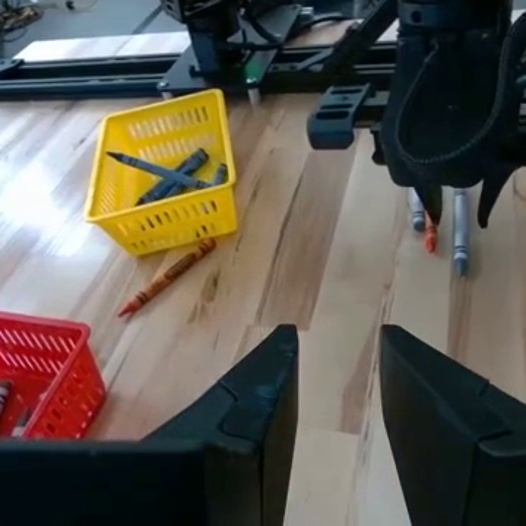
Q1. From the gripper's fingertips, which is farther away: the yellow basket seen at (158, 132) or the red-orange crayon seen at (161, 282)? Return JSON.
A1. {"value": "yellow basket"}

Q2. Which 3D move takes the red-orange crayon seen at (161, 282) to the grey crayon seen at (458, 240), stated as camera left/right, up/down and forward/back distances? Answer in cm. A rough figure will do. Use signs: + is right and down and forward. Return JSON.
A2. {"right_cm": 22, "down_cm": -3, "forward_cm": -2}

